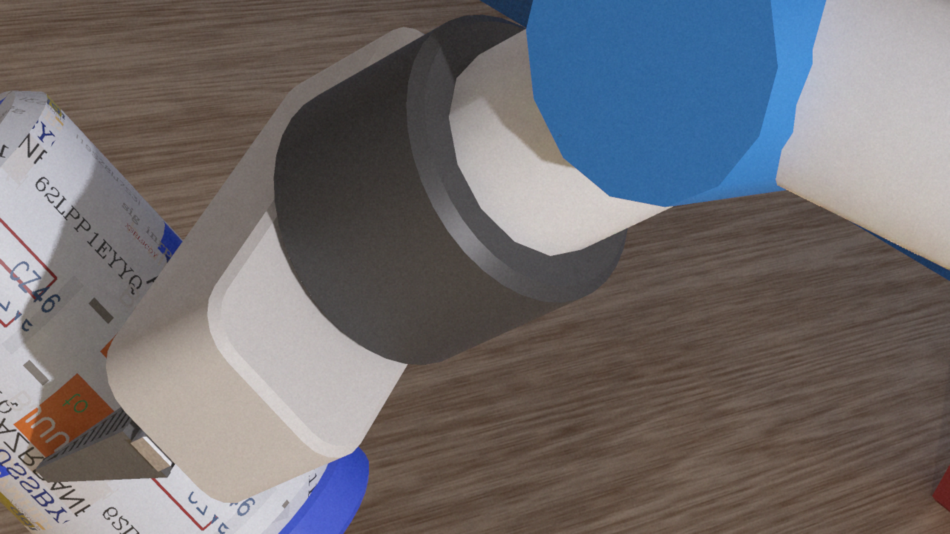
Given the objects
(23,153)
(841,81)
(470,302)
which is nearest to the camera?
(841,81)

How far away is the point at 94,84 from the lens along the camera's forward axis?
3014mm

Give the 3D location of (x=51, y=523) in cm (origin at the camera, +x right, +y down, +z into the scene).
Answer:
(-11.4, 6.9, 77.4)

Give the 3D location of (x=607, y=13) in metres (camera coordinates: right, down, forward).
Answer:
(0.028, -0.054, 0.614)

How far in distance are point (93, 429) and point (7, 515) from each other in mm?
1605

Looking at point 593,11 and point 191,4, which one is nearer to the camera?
point 593,11

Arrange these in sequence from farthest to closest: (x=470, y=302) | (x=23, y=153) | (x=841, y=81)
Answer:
(x=23, y=153) > (x=470, y=302) > (x=841, y=81)

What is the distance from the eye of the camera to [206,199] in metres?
2.893

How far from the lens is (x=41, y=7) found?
312.1 centimetres

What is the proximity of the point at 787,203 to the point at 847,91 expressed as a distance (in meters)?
2.872

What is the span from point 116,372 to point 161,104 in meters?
2.363

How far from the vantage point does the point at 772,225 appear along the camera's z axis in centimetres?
337.4

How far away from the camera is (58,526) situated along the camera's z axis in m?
0.773

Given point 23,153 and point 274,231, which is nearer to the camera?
point 274,231

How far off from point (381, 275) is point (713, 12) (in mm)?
119

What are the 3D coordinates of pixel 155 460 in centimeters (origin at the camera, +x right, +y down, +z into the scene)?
(-7.8, 4.7, 70.4)

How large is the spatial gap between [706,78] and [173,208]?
227.7cm

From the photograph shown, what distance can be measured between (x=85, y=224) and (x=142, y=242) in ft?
0.064

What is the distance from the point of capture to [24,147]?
747mm

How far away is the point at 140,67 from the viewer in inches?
121.65

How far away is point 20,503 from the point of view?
774 mm

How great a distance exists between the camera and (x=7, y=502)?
0.780m
